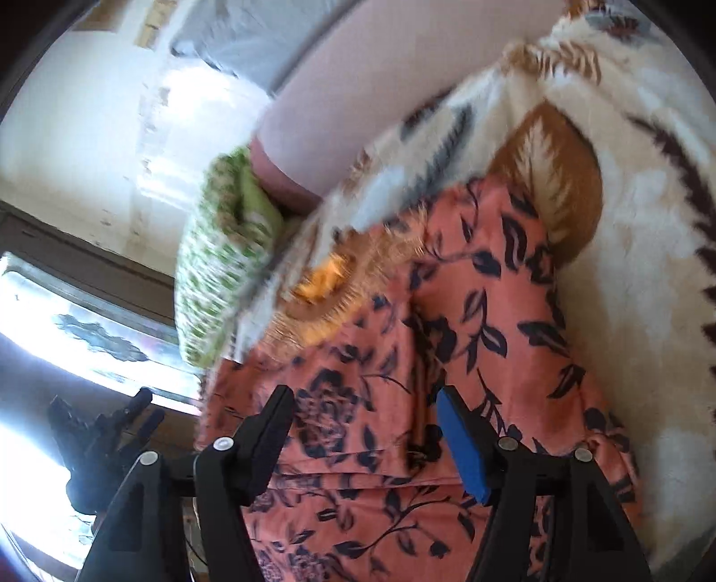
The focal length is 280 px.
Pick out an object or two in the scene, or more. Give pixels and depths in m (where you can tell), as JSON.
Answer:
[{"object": "bright window", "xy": [67, 323]}, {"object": "leaf-patterned blanket", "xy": [636, 251]}, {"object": "small garment", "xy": [452, 358], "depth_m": 0.155}]

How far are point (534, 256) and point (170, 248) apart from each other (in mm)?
1383

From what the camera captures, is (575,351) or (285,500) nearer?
(575,351)

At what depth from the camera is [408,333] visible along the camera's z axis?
0.180m

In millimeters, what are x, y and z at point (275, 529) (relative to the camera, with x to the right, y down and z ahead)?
(-87, 214, 206)

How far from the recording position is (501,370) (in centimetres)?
12.4

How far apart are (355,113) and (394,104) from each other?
0.064 m

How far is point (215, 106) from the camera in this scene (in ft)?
1.701

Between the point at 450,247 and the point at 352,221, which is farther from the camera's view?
the point at 352,221

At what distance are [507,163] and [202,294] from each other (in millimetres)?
595

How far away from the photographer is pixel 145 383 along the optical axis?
866mm

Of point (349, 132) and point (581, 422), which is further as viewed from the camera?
point (349, 132)

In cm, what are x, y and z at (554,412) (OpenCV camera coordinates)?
(8.0, 4.0, 9.0)

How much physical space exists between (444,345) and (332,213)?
30.6 centimetres

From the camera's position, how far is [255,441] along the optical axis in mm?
77

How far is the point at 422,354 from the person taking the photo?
172 millimetres

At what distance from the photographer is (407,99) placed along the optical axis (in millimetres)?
313

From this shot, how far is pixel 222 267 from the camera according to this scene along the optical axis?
1.588ft
